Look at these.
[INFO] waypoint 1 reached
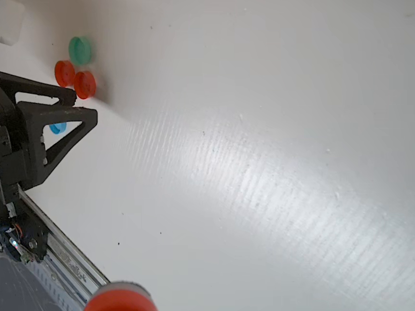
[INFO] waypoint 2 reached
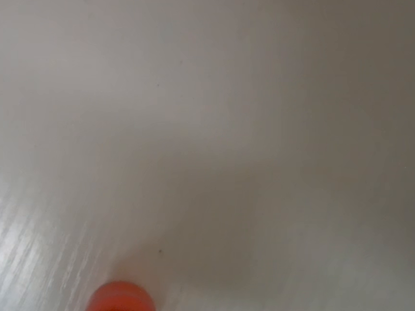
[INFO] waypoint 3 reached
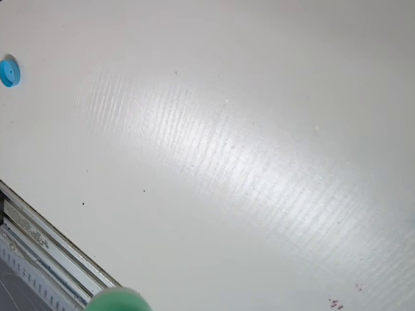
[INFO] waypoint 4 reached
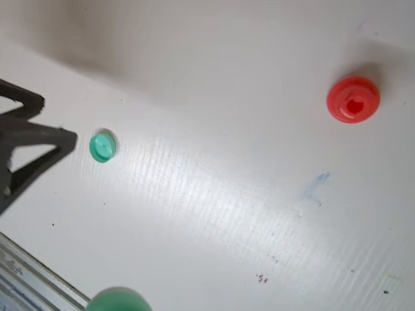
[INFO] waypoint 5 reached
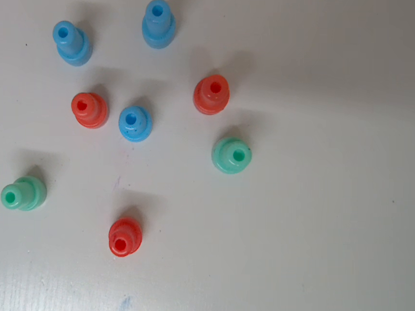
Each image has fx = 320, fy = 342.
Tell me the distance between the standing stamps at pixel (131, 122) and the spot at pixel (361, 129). Around 6.8 inches.
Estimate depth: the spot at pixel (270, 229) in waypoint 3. About 9.6 inches from the camera.
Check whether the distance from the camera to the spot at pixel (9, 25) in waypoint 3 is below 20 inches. Yes
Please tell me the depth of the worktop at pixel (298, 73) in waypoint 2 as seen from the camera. It's 4.6 inches away.
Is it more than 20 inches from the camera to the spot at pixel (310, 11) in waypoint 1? No
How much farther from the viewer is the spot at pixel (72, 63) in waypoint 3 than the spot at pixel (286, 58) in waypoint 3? Roughly 1.9 inches.
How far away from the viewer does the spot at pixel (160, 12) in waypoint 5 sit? The camera is 9.0 inches from the spot at pixel (160, 12) in waypoint 5.
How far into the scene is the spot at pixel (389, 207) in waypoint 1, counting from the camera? 8.4 inches from the camera.
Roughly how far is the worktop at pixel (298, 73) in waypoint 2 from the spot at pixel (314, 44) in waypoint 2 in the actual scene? Somewhere around 0.4 inches.
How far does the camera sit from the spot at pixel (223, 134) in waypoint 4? It's about 10.3 inches away.
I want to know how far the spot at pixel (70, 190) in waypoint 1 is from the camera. Looks like 13.8 inches.
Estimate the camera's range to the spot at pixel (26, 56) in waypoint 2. It's about 3.5 inches away.
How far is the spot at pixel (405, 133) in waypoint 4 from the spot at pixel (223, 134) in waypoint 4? It comes to 4.2 inches.
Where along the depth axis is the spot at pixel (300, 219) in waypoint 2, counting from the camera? Approximately 4.9 inches.
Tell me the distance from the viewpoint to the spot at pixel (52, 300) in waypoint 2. Roughly 3.9 inches from the viewpoint.
